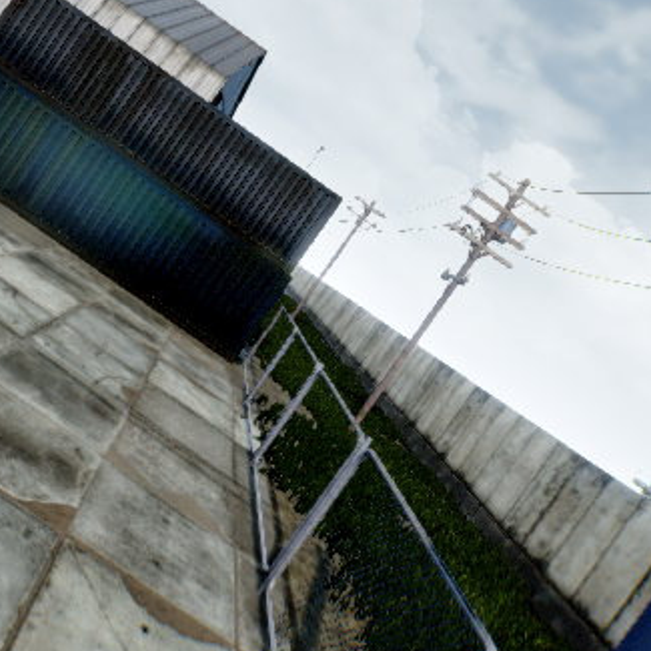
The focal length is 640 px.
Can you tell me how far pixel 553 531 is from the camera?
1800 centimetres

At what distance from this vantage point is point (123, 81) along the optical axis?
62.0ft

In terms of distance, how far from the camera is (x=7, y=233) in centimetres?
1422

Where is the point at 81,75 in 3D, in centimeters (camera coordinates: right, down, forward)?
(-775, -793, 1864)

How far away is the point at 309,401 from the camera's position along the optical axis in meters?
21.4

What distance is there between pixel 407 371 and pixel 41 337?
23905 millimetres

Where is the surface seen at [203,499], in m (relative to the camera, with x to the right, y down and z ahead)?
(-1.73, 2.34, 9.03)

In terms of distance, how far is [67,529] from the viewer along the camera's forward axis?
621 centimetres

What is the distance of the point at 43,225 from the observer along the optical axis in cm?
1689

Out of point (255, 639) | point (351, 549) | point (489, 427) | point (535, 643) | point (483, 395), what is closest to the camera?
point (255, 639)

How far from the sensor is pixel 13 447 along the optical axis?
6.73 meters

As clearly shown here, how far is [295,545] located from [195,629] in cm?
164

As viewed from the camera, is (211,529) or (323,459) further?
(323,459)

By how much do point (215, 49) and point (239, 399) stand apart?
3857 centimetres

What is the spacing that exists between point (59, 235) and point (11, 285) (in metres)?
6.29

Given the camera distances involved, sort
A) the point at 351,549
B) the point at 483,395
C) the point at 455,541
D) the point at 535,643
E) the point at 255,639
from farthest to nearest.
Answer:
1. the point at 483,395
2. the point at 455,541
3. the point at 535,643
4. the point at 351,549
5. the point at 255,639

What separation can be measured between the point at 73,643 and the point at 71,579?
2.27 feet

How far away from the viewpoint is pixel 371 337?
40345 mm

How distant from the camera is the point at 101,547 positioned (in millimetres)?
6370

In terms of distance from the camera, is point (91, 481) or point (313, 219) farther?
point (313, 219)

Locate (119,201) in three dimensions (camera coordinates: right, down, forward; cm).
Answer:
(-584, -351, 1712)

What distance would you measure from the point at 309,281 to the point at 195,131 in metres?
52.0

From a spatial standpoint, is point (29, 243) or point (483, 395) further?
point (483, 395)
